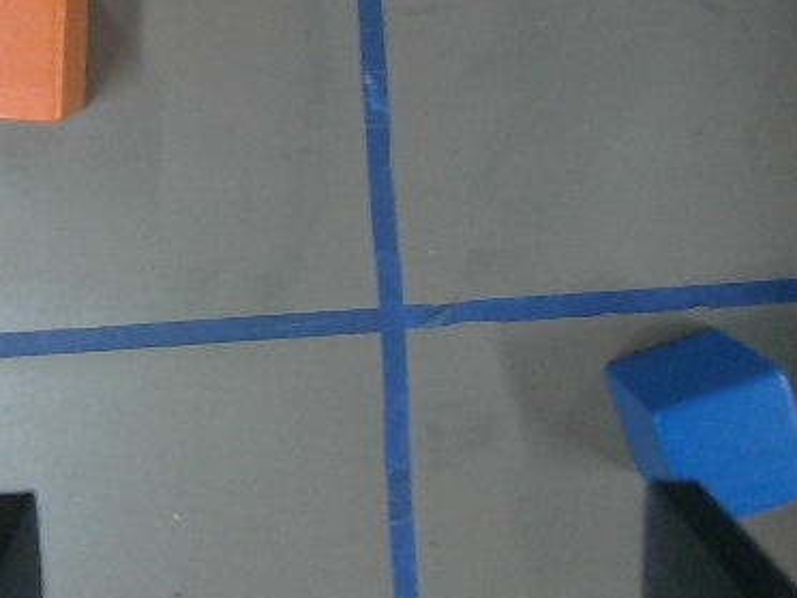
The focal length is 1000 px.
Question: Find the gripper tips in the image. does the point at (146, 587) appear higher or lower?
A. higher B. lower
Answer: B. lower

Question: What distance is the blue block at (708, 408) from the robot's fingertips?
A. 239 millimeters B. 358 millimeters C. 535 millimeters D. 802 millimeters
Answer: A. 239 millimeters

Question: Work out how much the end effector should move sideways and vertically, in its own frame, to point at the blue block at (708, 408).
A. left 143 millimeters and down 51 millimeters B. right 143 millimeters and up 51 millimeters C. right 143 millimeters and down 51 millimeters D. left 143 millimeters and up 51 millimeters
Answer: C. right 143 millimeters and down 51 millimeters

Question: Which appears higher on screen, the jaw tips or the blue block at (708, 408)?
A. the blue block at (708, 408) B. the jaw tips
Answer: A. the blue block at (708, 408)

